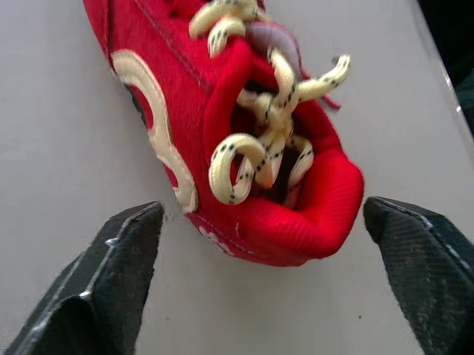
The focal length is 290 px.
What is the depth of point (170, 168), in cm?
10.0
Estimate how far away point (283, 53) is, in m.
0.09
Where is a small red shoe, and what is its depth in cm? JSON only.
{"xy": [264, 177], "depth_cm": 8.9}
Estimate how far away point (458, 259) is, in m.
0.06
